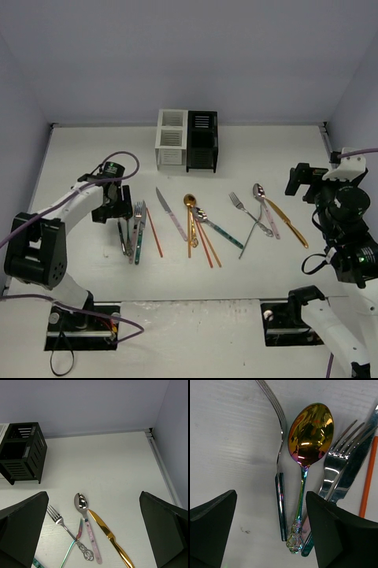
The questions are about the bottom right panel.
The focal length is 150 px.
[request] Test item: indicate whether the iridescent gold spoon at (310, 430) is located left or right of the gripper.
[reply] Right
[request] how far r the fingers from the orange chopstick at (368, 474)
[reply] Roughly 115 mm
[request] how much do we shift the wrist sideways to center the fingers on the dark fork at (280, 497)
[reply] Right: 10 mm
